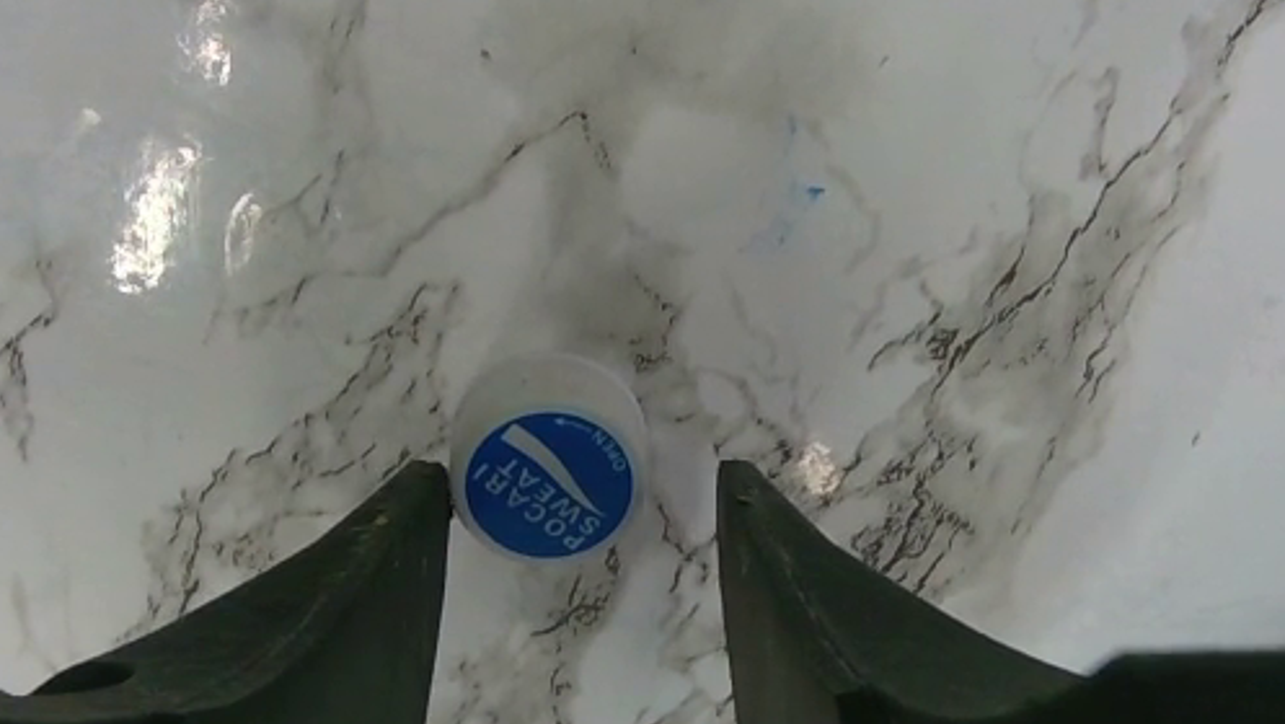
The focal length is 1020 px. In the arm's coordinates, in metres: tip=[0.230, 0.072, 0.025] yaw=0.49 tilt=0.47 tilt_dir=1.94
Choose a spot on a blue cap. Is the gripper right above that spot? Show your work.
Blue cap: at (552, 477)
Spot straight below the gripper: (578, 483)
Gap right in the picture ≈ -0.004 m
Gap up in the picture ≈ 0.001 m
Picture right, in the arm's axes = (cos(yaw), sin(yaw)) = (cos(0.49), sin(0.49)) = (0.882, 0.471)
Picture up, in the arm's axes = (-sin(yaw), cos(yaw)) = (-0.471, 0.882)
Move = gap right * picture right + gap up * picture up = -0.004 * (0.882, 0.471) + 0.001 * (-0.471, 0.882) = (-0.004, -0.001) m
Goal = tip + move = (0.230, 0.072) + (-0.004, -0.001) = (0.226, 0.071) m
Distance to move = sqrt((-0.004)^2 + (-0.001)^2) = 0.004 m
Lined up (within 0.02 m)? 0.004 < 0.02, so yes
